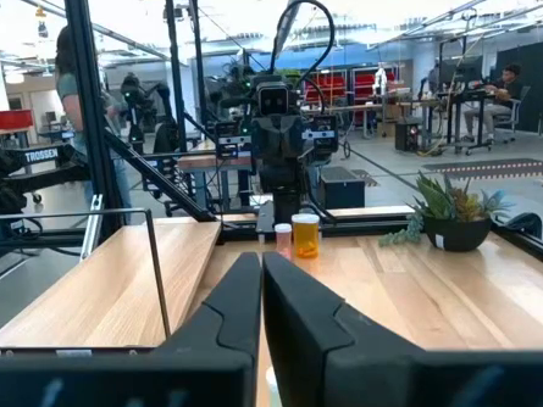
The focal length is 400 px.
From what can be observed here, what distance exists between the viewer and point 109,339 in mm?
379

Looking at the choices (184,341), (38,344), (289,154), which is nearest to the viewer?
(184,341)

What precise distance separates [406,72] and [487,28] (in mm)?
1019

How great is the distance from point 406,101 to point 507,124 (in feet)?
4.866

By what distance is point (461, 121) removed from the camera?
5554mm

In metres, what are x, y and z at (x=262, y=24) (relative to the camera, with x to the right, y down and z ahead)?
(-0.103, -1.973, 4.338)

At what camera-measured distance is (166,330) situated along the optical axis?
1.157 ft

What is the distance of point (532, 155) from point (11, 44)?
6.456 meters

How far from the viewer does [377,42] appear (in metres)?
4.905

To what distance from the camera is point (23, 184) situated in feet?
2.637

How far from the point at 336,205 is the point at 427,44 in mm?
3594

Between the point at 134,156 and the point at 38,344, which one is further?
the point at 134,156

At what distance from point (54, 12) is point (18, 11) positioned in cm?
35.6

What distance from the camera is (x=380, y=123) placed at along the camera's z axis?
17.865 ft

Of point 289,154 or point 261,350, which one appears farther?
point 289,154

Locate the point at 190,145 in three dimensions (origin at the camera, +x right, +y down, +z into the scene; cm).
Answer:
(-61.1, -43.7, 292.3)

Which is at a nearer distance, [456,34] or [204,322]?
[204,322]

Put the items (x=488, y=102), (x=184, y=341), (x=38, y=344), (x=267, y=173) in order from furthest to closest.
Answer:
(x=488, y=102) → (x=267, y=173) → (x=38, y=344) → (x=184, y=341)

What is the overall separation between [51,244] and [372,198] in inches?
130.32

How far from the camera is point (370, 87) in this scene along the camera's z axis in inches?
206.67

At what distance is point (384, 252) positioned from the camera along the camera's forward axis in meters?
0.684

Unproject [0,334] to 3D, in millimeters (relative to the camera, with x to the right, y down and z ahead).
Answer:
(-290, 141, 392)

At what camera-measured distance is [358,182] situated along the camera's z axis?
8.586 ft
